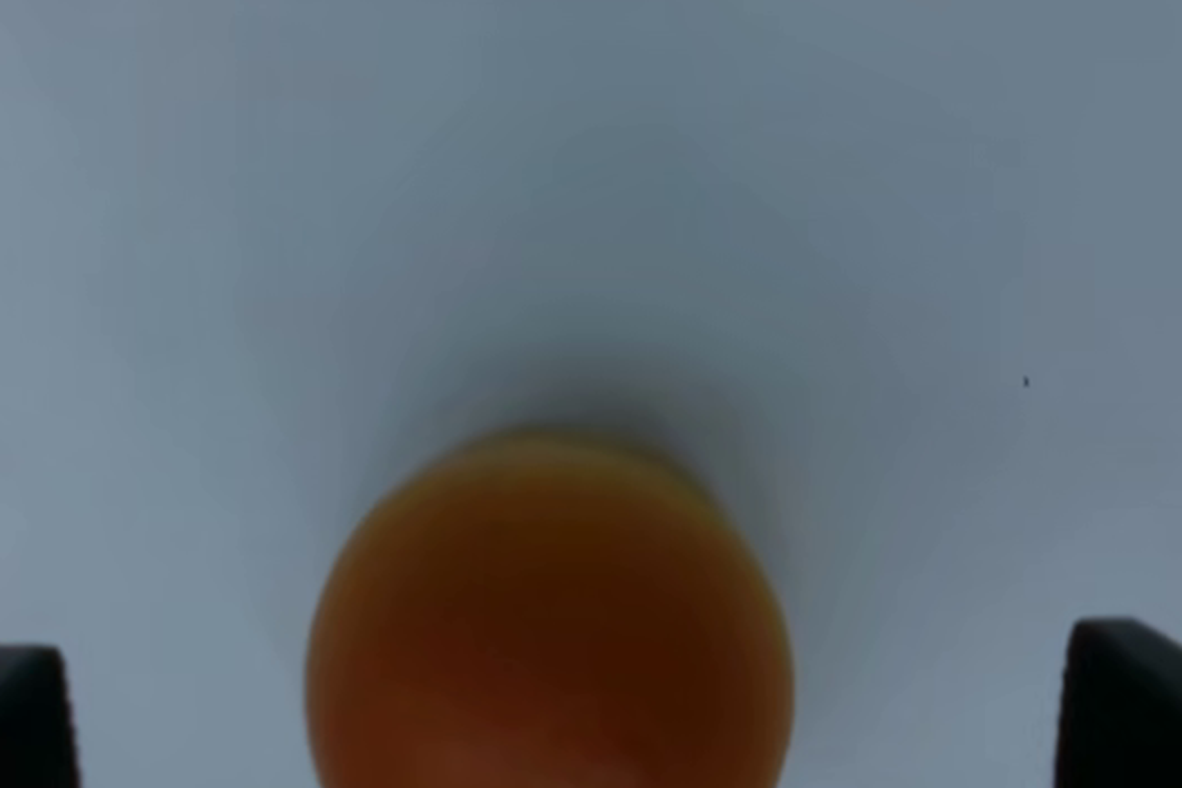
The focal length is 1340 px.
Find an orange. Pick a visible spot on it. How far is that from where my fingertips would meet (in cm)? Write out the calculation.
Where the fingertips would meet: pixel (571, 707), depth ≈ 12.0 cm
Orange: pixel (549, 652), depth ≈ 16.7 cm
Ahead = object depth - fingertip depth = 16.7 - 12.0 = 4.7 cm
Right of the fingertips ≈ -0.1 cm
Down from the fingertips ≈ 0.5 cm
Distance = √(ahead² + right² + down²) = √(4.7² + (-0.1)² + 0.5²) = 4.7 cm
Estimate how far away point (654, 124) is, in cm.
20.0
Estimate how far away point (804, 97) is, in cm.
19.9
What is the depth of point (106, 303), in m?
0.208
